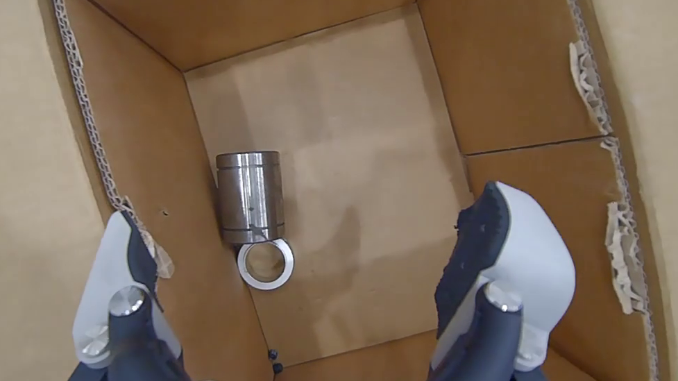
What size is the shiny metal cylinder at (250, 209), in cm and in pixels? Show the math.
Real size ~ 6.9 cm
Edges: (246, 152), (253, 242)
Apparent size = sqrt((253 - 246)**2 + (242 - 152)**2) = 90 px
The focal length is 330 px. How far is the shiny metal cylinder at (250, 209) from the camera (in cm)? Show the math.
Depth = focal length * real size / apparent size = 330 * 6.9 / 90 = 25.3 cm
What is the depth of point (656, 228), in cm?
14.0
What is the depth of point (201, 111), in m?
0.30
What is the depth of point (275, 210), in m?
0.26
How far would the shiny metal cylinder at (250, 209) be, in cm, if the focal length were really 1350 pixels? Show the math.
Depth = focal length * real size / apparent size = 1350 * 6.9 / 90 = 103.5 cm
